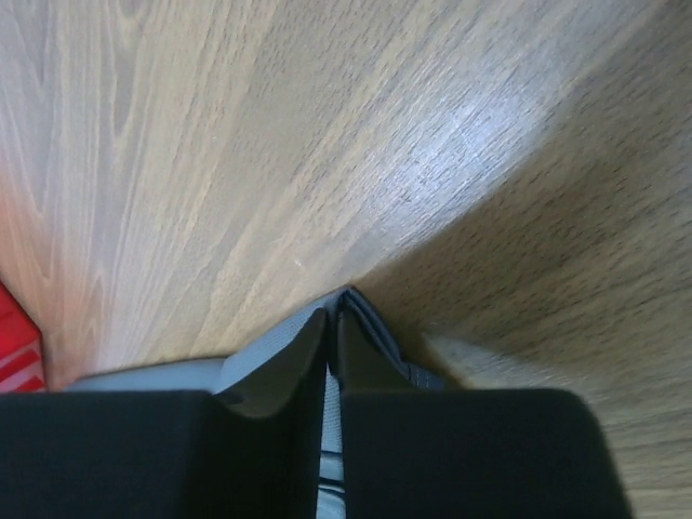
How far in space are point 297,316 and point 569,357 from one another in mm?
97

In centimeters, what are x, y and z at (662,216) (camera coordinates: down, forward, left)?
(-0.9, 8.2, -6.2)

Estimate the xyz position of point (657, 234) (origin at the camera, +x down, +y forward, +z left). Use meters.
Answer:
(-0.006, 0.084, -0.062)

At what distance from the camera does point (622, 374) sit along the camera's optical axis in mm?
102

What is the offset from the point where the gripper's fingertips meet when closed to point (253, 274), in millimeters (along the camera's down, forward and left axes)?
(-15, 28, 34)

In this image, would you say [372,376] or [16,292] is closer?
[372,376]

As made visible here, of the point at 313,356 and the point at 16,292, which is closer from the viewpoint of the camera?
the point at 313,356

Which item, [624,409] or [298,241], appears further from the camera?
[298,241]

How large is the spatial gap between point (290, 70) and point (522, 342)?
99 mm

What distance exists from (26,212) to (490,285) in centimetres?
36.7

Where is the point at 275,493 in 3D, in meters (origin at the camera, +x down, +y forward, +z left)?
(0.034, 0.061, 0.011)

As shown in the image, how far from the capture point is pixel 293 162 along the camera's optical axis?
0.441 feet

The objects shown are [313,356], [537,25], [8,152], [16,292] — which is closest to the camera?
[537,25]

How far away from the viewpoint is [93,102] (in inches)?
7.51

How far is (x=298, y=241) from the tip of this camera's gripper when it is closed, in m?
0.029

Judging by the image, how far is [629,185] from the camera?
8.3 cm

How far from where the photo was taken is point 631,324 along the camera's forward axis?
9.5cm

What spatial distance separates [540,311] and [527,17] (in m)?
0.067

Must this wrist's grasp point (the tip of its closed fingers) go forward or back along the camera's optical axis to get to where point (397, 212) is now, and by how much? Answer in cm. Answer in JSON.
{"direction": "back", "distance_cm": 2.9}

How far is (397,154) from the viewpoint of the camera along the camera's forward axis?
0.111 m

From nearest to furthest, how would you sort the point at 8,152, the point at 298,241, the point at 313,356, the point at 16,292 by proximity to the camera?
the point at 313,356 → the point at 298,241 → the point at 8,152 → the point at 16,292

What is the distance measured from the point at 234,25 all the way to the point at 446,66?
2.67 inches

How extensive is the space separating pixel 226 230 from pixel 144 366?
21.4cm

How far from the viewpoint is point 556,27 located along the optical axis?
78 mm

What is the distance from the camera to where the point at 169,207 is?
0.636ft

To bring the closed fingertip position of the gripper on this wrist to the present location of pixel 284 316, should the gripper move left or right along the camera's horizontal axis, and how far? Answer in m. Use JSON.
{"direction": "left", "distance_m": 0.021}

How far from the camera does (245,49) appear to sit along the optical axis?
125 mm
